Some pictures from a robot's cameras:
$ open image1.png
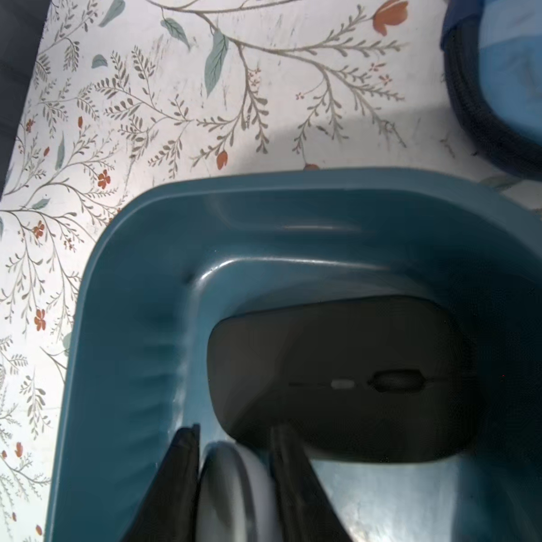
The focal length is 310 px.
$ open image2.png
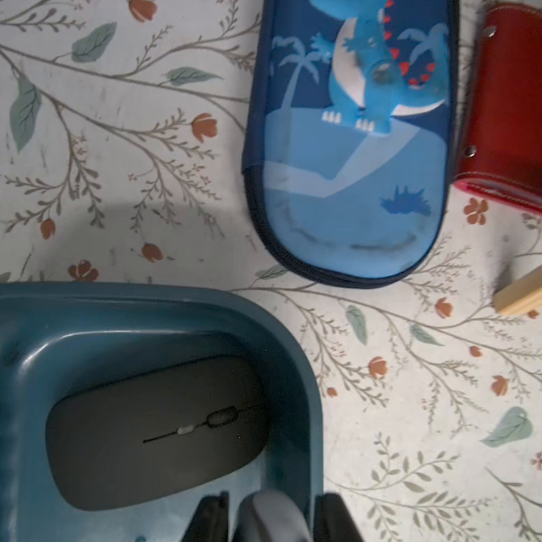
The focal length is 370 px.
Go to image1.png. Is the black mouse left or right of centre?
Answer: right
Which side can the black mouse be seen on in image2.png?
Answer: left
